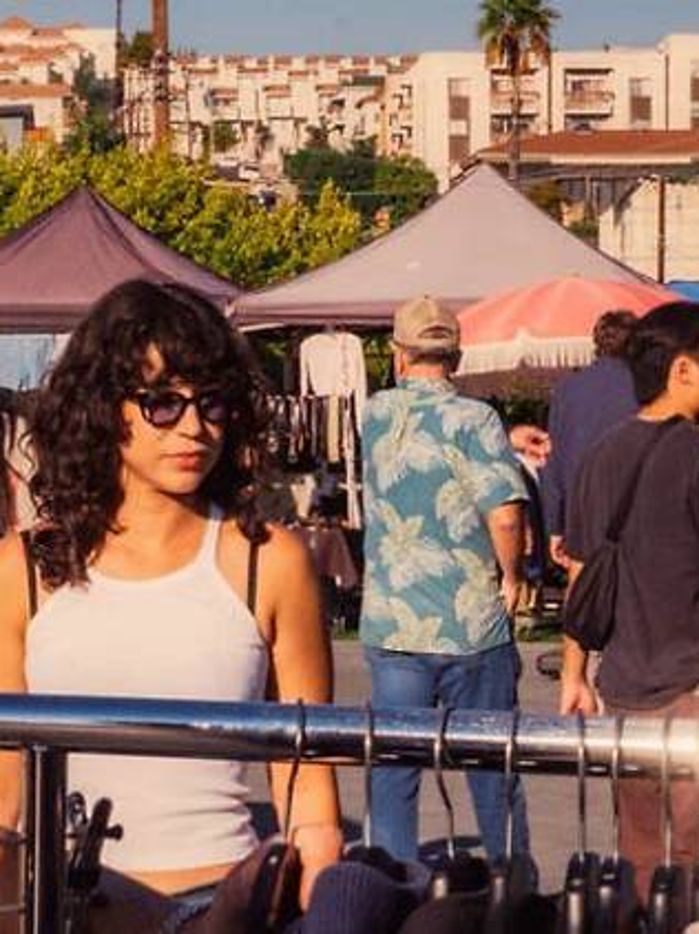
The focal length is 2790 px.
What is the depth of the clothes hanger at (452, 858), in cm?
257.4
